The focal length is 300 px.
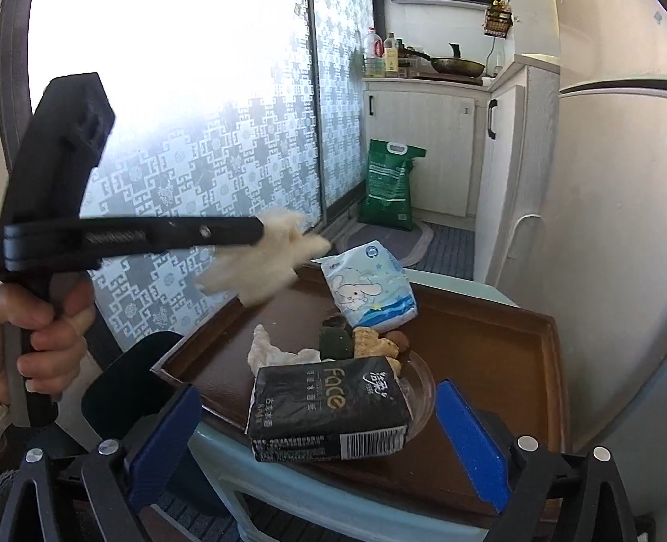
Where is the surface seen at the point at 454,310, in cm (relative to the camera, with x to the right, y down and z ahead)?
(10.4, 3.2, 24.2)

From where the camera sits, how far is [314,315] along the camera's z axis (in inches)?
9.76

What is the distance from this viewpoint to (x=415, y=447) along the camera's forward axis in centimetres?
14.5

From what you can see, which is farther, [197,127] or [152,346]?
[197,127]

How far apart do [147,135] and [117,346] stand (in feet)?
1.33

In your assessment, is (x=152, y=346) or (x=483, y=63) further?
(x=483, y=63)

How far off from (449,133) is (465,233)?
0.50 metres

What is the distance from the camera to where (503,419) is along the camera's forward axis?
15.5 cm

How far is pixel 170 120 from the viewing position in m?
0.47

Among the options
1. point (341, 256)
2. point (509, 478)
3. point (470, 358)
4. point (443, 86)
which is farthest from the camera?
point (443, 86)

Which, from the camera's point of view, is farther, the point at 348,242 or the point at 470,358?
the point at 348,242

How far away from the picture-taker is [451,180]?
1339 millimetres

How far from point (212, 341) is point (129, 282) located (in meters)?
0.39

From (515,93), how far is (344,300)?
0.50 metres

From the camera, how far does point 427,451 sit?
0.14 m

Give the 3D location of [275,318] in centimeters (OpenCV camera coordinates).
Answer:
(-4.8, 4.0, 24.6)

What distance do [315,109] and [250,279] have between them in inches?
38.42

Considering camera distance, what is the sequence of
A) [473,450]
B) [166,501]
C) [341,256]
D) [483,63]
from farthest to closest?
[483,63] > [166,501] > [341,256] > [473,450]

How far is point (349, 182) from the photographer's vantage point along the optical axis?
149.3 centimetres

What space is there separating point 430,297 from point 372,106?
1342mm

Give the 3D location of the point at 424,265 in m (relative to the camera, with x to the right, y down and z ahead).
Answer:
(0.358, -0.026, 1.151)

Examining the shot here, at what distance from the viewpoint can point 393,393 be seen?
130mm

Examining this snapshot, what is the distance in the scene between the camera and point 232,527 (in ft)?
1.25
